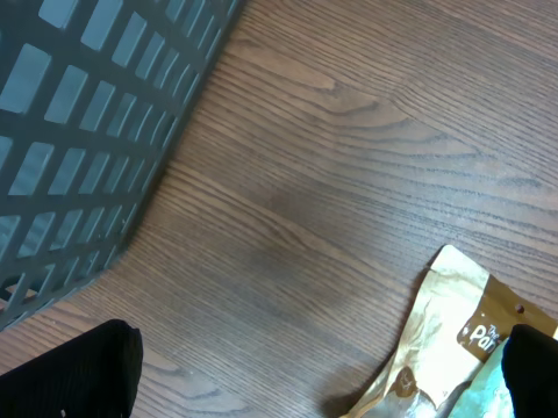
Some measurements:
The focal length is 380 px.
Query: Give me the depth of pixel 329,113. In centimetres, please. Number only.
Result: 31.5
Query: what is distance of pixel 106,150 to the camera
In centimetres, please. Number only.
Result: 23.1
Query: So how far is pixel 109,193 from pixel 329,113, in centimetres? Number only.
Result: 17.8
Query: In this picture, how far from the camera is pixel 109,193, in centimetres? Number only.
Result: 26.1
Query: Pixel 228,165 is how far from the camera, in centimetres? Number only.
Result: 33.3
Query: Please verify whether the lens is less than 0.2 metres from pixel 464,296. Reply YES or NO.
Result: NO
